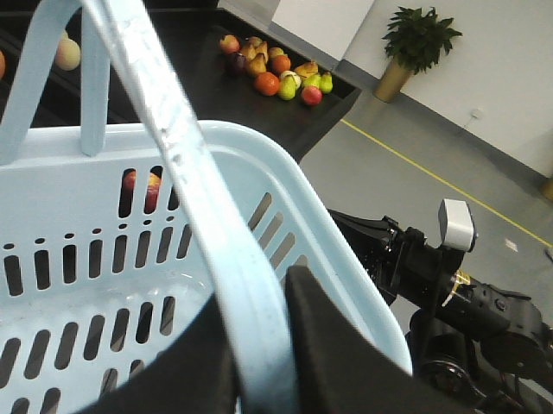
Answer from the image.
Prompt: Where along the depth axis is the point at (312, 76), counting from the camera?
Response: Estimated at 1644 mm.

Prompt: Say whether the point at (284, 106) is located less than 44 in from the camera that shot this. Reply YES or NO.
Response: NO.

